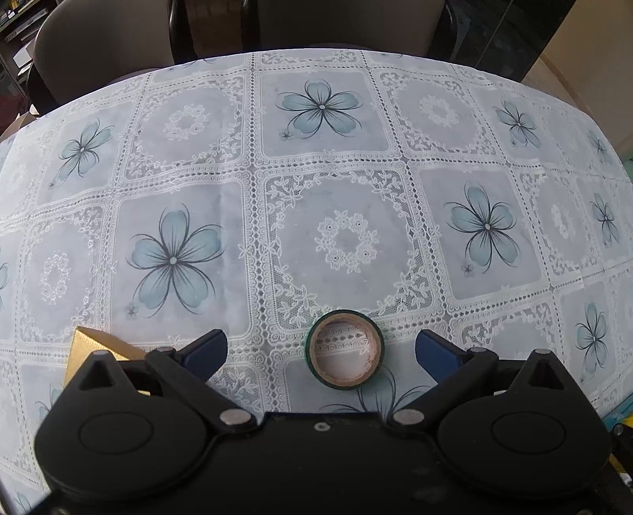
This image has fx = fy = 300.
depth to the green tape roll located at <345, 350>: 18.2 centimeters
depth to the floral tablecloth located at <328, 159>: 22.5 centimeters
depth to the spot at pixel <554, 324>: 20.3 centimeters
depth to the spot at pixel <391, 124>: 24.6 centimeters
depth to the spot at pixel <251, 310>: 18.3 centimeters
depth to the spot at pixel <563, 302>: 21.1 centimeters
